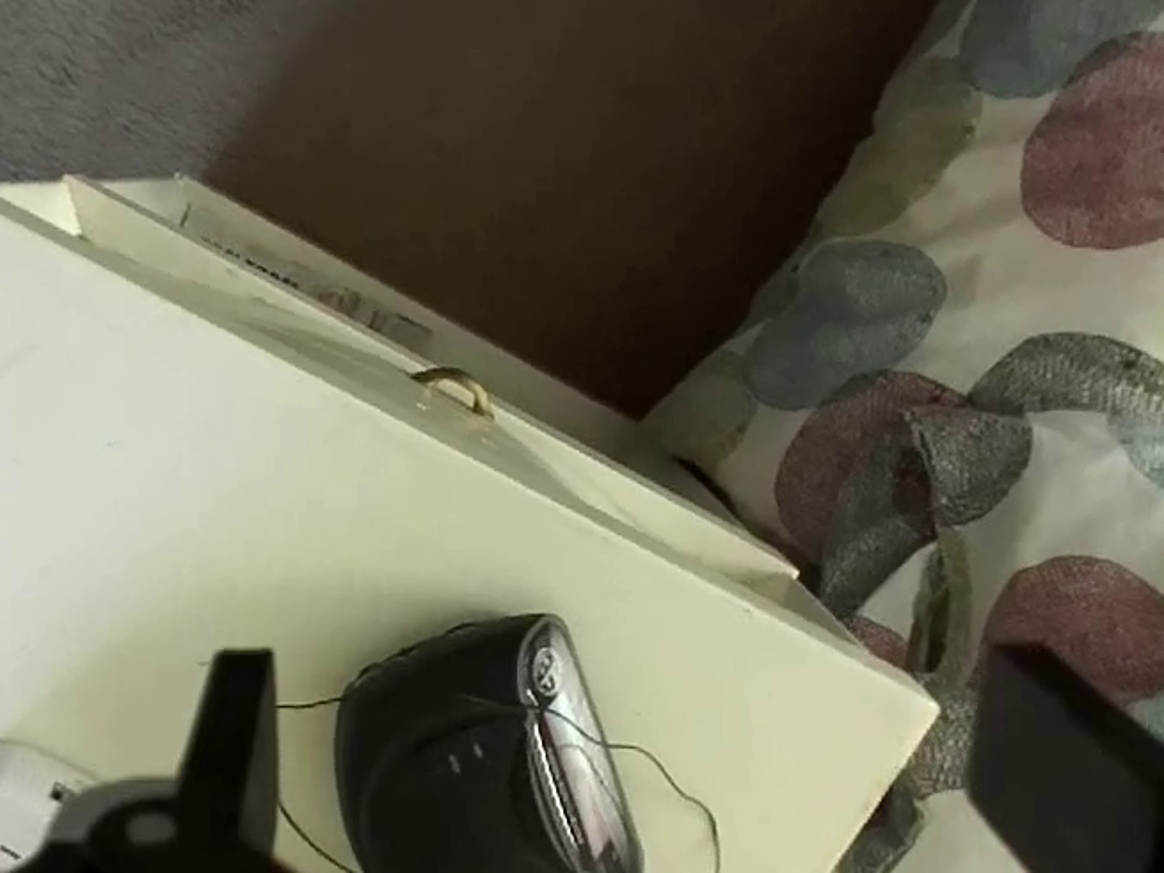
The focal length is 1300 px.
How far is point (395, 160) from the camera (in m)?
1.12
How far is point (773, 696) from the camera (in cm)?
53.7
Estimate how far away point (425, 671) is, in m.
0.49
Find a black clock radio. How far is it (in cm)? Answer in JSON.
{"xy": [450, 808], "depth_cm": 49.7}
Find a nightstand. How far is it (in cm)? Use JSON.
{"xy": [43, 470], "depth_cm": 51.2}
